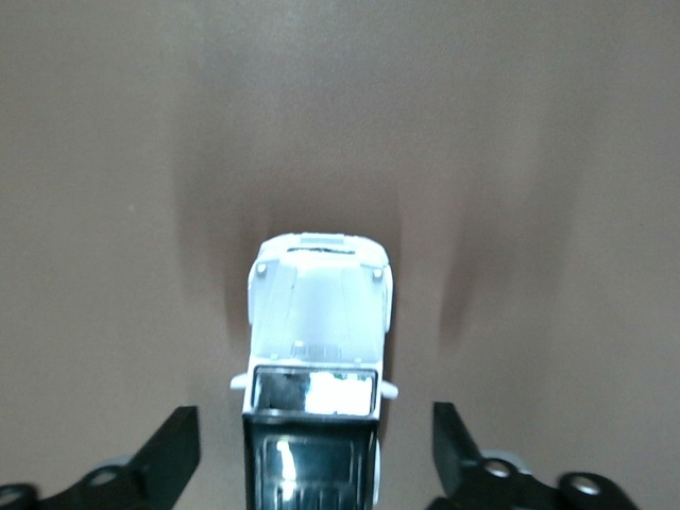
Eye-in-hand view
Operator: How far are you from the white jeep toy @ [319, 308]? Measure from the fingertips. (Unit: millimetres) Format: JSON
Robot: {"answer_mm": 53}
